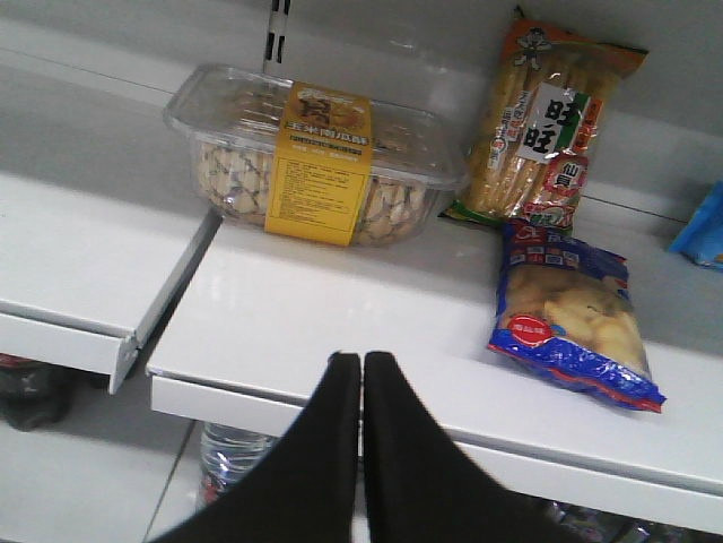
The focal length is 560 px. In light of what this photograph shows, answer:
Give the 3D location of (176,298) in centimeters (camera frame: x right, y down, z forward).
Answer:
(-13.4, 3.2, 40.4)

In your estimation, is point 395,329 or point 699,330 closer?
point 395,329

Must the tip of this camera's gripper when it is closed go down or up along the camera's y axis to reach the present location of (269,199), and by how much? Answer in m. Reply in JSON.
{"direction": "up", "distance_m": 0.072}

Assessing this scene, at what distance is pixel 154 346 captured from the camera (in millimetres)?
368

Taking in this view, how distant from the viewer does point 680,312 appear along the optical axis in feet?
1.70

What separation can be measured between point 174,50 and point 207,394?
0.41 m

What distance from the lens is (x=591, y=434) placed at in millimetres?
362

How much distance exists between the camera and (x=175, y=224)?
1.497ft

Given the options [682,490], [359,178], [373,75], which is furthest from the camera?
[373,75]

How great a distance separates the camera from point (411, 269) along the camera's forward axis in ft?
1.56

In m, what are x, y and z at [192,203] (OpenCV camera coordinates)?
(-0.149, -0.044, 0.488)

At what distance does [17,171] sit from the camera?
1.538ft

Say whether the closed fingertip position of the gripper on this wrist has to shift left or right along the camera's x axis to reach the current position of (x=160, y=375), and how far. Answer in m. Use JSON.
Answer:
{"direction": "left", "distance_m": 0.120}

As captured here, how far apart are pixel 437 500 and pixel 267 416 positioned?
286 mm

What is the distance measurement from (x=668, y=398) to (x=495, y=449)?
0.514 feet

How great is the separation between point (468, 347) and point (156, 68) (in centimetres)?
44.9

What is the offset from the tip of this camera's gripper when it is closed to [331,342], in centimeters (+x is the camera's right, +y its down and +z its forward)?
(-2.2, 3.0, 25.9)

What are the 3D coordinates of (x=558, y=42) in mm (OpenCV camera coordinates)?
(182, -197, 525)

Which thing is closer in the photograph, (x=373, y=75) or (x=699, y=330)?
(x=699, y=330)

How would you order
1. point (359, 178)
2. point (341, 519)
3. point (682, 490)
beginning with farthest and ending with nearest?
point (359, 178), point (682, 490), point (341, 519)

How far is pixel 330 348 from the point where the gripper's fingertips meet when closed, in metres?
0.26

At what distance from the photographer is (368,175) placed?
0.42 m

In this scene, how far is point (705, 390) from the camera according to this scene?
1.403 feet

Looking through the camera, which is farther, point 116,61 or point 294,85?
point 116,61

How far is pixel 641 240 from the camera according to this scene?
2.060 ft

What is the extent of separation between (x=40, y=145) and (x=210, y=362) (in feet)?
1.01

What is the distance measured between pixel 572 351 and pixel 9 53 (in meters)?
0.64
